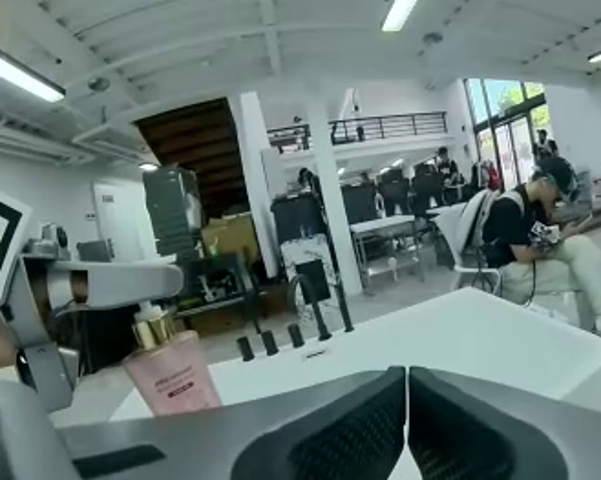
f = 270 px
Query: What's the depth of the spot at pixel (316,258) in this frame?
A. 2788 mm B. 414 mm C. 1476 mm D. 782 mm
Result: A. 2788 mm
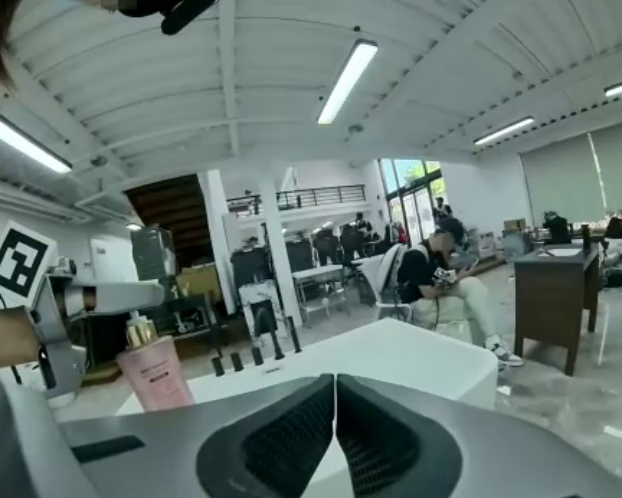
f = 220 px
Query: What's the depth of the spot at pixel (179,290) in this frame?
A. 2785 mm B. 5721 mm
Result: A. 2785 mm
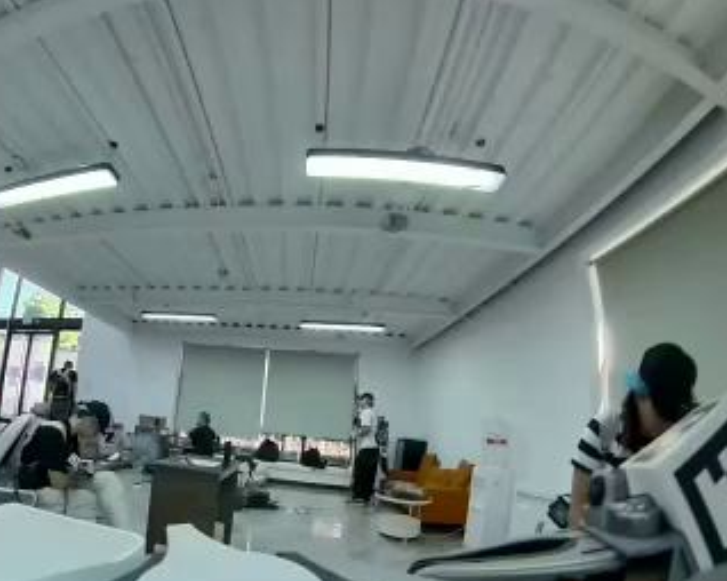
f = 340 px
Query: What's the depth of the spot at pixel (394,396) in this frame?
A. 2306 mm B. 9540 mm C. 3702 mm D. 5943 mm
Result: D. 5943 mm
